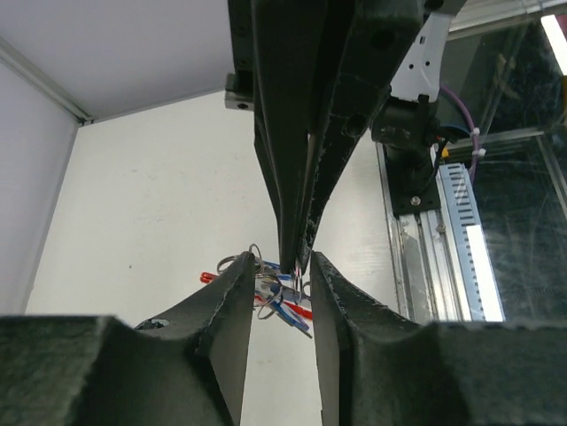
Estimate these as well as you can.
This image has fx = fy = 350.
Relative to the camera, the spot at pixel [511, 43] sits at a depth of 60 cm.
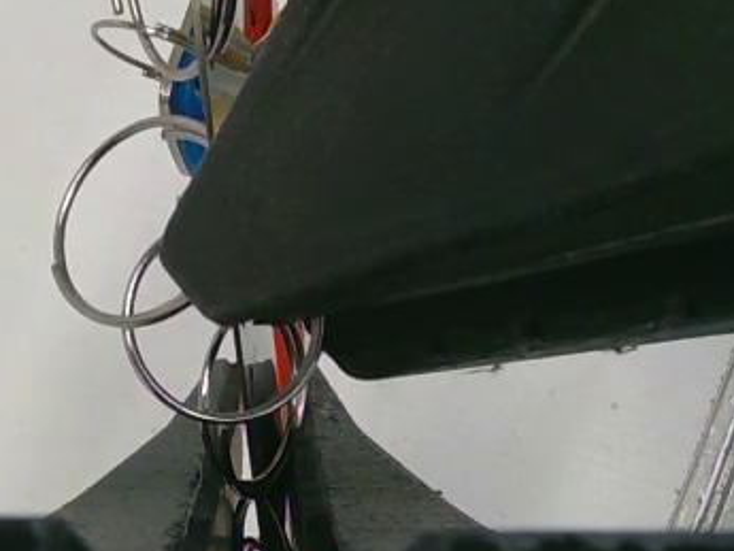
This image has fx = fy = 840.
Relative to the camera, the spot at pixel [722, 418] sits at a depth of 41 cm.
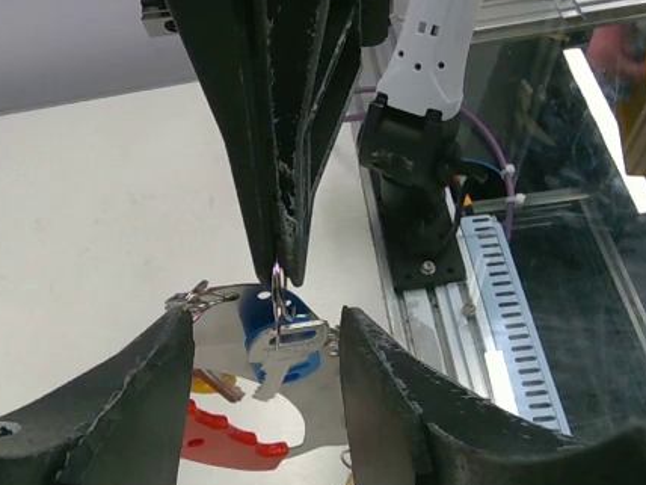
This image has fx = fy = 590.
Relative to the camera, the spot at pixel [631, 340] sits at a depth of 54 cm.
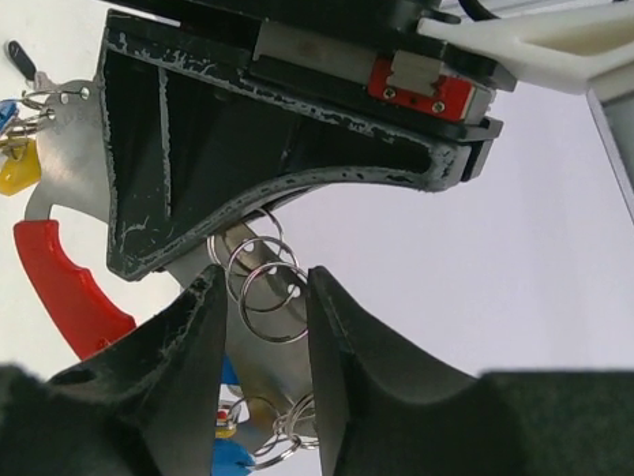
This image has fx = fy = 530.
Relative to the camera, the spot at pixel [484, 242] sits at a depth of 76 cm.
